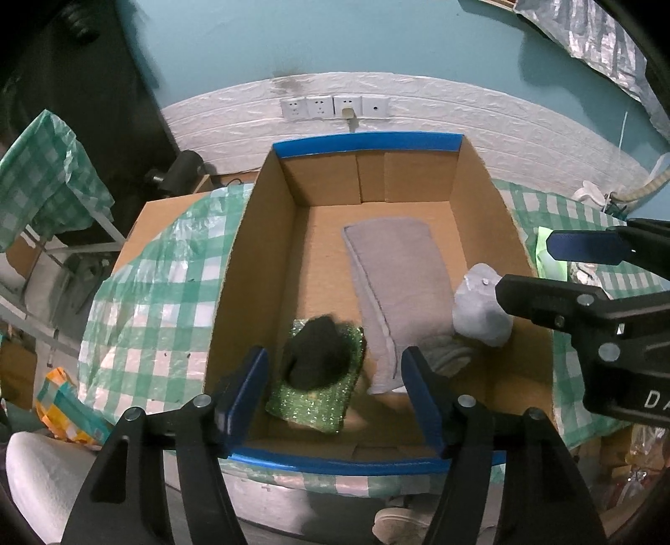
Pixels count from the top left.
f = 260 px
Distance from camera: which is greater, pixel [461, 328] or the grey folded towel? grey folded towel
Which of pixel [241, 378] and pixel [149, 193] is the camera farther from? pixel [149, 193]
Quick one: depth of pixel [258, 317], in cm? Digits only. 23.0
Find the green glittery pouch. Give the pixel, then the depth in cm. [312, 403], 21.8 cm
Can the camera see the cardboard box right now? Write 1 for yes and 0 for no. 1
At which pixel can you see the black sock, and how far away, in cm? [318, 352], 20.6 cm
